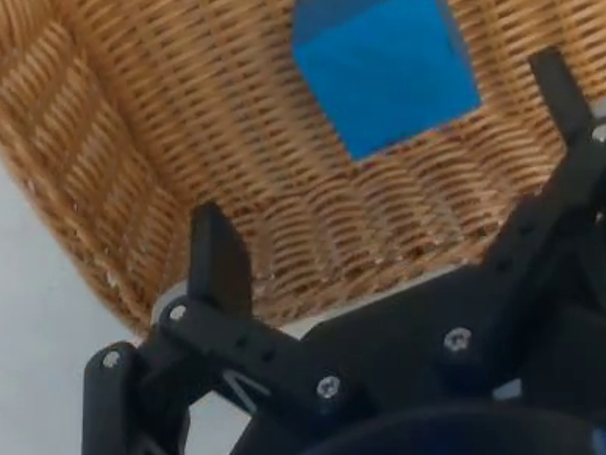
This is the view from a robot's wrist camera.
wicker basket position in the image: 58,127
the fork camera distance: No fork visible
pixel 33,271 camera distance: 463 mm
